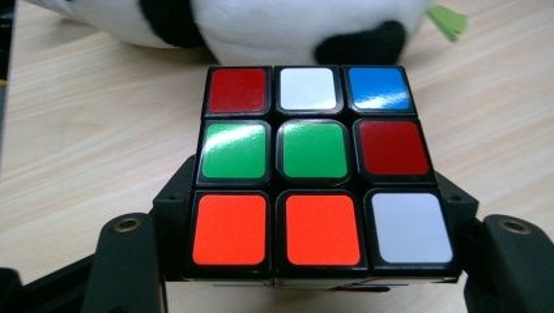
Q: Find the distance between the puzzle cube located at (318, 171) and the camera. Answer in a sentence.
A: The puzzle cube located at (318, 171) is at a depth of 6.4 centimetres.
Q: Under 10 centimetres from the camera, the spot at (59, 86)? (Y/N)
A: N
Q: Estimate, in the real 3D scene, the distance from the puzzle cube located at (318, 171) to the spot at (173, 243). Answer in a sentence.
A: In the real scene, the puzzle cube located at (318, 171) and the spot at (173, 243) are separated by 4.0 centimetres, point to point.
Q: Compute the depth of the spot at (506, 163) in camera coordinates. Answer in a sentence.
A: By my estimate, the spot at (506, 163) is 15.3 centimetres from the camera.
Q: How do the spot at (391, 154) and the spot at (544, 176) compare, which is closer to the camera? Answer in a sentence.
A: Between the spot at (544, 176) and the spot at (391, 154), the nearer to the camera turns out to be the spot at (391, 154).
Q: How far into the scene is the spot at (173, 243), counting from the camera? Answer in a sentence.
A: Seen from the camera, the spot at (173, 243) lies at a depth of 7.1 centimetres.
